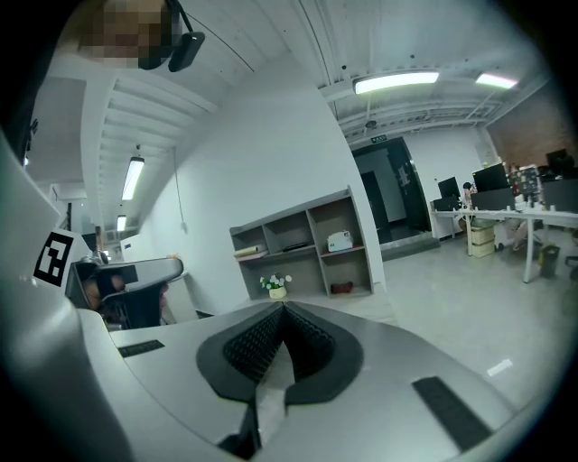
The distance between the lens and point (398, 203) is 10 ft.
The estimated depth of point (209, 256) from the camera is 4 ft.
In this image, the depth of point (404, 303) is roughly 4 ft.
The depth of point (200, 171) is 4 ft.
From the camera's viewpoint, the closer of point (396, 247) and point (325, 116) is point (325, 116).
Between point (200, 171) and point (309, 215), the distance is 4 ft.
The distance separating point (209, 256) and point (325, 116) is roughly 5 ft.
